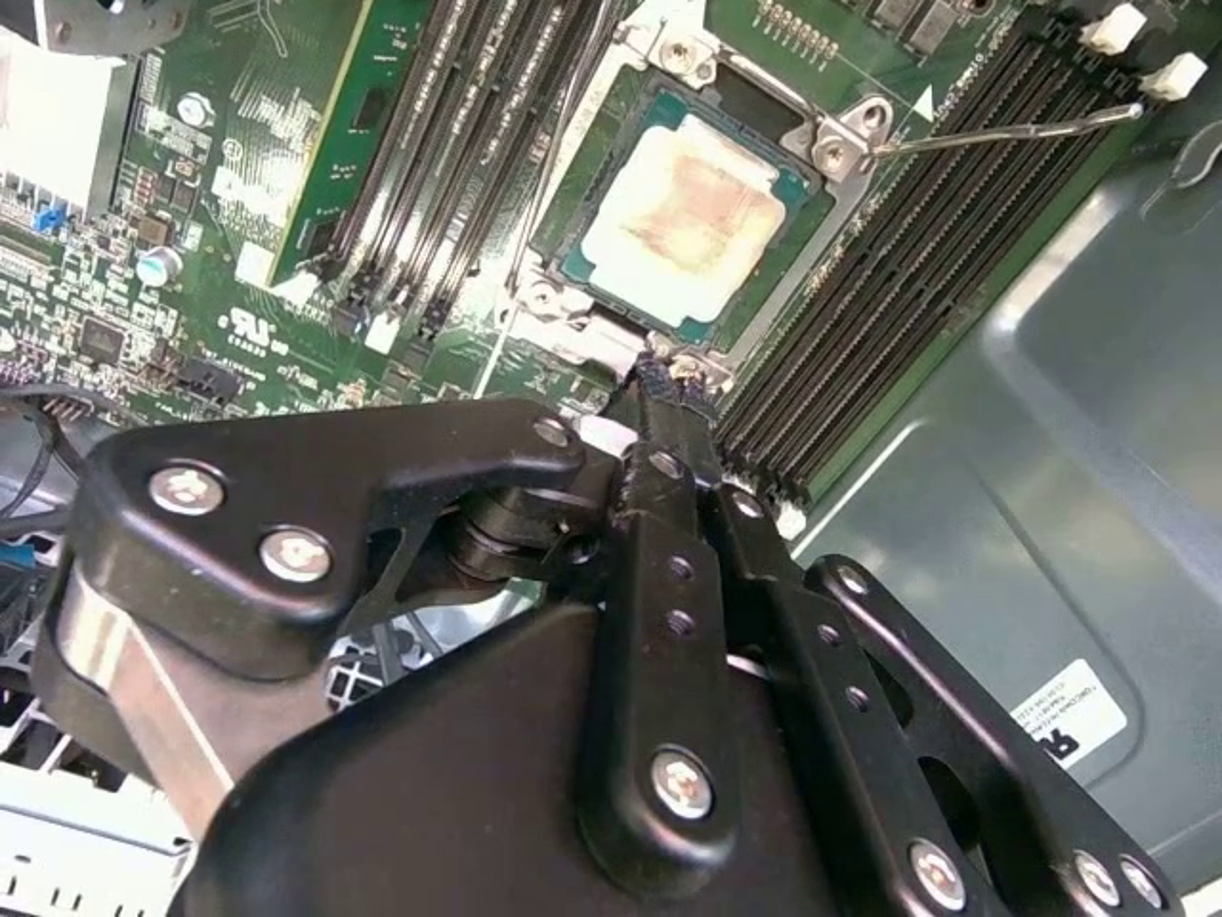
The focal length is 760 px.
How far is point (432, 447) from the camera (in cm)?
9.5
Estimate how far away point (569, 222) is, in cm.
20.1
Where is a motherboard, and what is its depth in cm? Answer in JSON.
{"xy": [308, 205], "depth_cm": 17.2}
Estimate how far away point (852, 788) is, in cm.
7.1
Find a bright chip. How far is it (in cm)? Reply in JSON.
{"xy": [690, 218], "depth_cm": 19.5}
